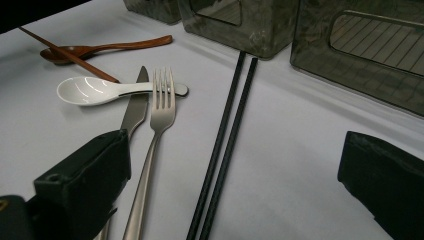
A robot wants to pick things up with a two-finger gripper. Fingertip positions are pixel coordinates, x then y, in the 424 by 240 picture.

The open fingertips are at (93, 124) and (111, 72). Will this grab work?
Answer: Yes

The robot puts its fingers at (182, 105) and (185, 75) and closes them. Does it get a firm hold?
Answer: No

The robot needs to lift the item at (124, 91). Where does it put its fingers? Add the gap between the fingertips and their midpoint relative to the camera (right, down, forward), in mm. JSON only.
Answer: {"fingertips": [[119, 111], [131, 82]], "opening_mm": 44, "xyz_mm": [-90, -25, 227]}

